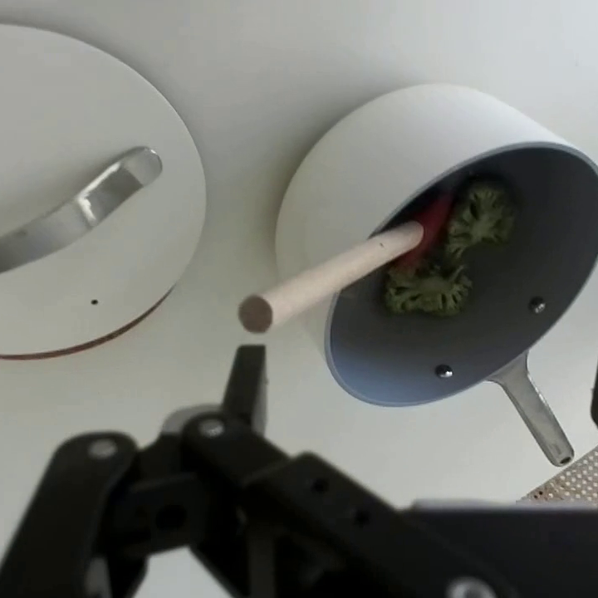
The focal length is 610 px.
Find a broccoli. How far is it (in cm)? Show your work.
Pixel: (485, 210)
Opposite edges: (466, 188), (484, 241)
Size in the image = √((484 − 466)² + (241 − 188)²) = 56 px
Actual size ≈ 4.3 cm
Depth = focal length × actual size ÷ size in the image = 610 × 4.3 ÷ 56 = 46.8 cm
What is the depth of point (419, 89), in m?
0.381
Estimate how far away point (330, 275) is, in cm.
22.7
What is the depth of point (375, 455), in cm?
69.5
